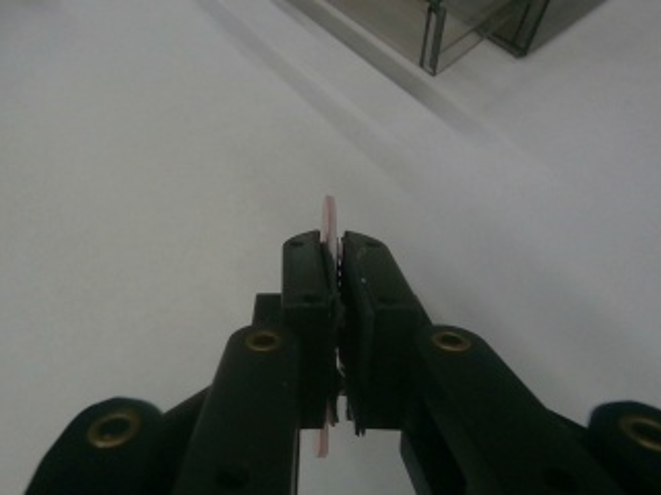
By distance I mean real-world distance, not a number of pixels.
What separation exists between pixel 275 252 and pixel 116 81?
138 millimetres

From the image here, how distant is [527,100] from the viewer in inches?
8.63

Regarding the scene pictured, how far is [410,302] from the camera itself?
7.8 cm

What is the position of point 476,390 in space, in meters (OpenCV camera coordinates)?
(0.019, 0.019, 0.062)

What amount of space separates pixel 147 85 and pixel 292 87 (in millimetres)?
77

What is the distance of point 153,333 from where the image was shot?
6.70 inches

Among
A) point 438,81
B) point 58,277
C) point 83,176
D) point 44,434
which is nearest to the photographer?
point 44,434

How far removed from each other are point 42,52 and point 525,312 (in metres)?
0.283

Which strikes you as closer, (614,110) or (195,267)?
(195,267)

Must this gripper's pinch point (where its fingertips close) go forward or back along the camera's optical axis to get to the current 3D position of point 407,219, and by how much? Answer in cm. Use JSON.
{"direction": "forward", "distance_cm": 7.9}

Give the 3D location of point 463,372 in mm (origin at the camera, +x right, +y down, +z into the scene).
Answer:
(19, 18, 66)

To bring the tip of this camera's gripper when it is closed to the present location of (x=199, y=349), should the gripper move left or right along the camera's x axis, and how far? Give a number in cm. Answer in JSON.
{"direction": "left", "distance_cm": 4.8}

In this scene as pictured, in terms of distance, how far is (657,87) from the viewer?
0.220 m

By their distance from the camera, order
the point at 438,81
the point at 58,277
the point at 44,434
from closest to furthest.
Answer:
the point at 44,434, the point at 58,277, the point at 438,81

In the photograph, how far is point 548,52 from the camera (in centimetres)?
23.2

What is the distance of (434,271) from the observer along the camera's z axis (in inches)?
7.13

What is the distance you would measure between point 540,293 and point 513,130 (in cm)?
7.8

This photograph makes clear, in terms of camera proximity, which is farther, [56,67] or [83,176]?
[56,67]

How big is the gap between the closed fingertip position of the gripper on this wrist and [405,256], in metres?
0.078

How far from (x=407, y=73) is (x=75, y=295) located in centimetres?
18.7

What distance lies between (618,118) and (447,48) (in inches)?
3.71

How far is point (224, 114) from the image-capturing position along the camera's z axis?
219mm

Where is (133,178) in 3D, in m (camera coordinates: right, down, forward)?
(-0.093, -0.033, 0.202)

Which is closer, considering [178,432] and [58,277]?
[178,432]

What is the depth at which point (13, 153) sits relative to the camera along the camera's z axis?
0.210m

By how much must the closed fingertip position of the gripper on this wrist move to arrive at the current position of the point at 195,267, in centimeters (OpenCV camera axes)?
(-5.4, 0.2, 7.0)

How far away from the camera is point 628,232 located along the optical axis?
0.188 m
